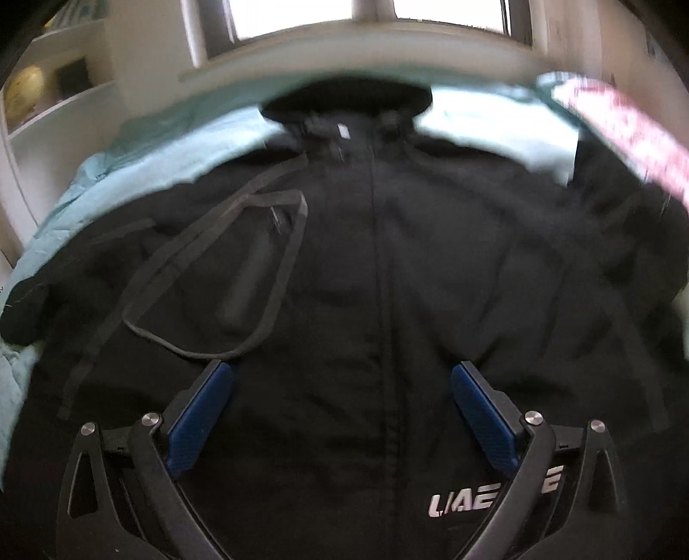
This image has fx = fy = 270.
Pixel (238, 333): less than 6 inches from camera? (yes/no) Yes.
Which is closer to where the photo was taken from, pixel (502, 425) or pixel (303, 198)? Pixel (502, 425) is nearer the lens.
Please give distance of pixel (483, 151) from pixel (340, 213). Around 8.2 inches.
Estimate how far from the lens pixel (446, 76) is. Close to 21.0 inches.
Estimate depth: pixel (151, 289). Its depth is about 5.6 inches.
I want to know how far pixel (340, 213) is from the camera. Roughly 7.0 inches.
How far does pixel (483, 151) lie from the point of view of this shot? The camera is 9.6 inches from pixel (483, 151).
